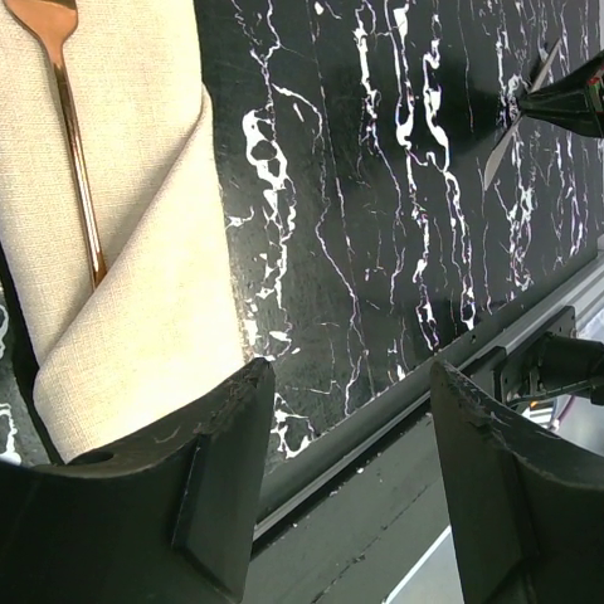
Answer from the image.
Question: Would the copper fork at (78, 164) remain out ahead of the end effector after it moves 0.057m forward?
Answer: Yes

Question: The gripper must shift which way to line up with the narrow beige case at (121, 252), left or right?
Answer: Left

Question: How far should the end effector advance along its axis to be level with the narrow beige case at (121, 252), in metres?
Answer: ~0.062m

Question: Align with the copper fork at (78, 164): left or right?
Answer: Left

